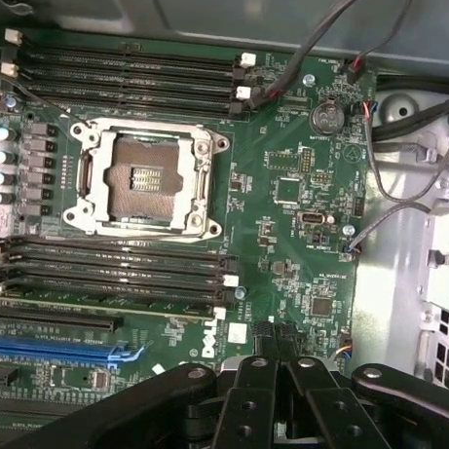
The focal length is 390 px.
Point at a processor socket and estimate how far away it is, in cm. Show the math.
Position in the image: (144, 170)
Opposite edges: (78, 174), (209, 185)
Size in the image = sqrt((209 - 78)**2 + (185 - 174)**2) = 131 px
Real size ~ 8.4 cm
Distance from the camera = focal length * real size / size in the image = 390 * 8.4 / 131 = 25.0 cm
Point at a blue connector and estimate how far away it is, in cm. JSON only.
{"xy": [22, 347], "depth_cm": 24.4}
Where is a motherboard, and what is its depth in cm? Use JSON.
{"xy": [135, 224], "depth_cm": 24.9}
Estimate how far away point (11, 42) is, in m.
0.231
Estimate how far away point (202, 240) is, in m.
0.252
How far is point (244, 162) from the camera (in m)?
0.252
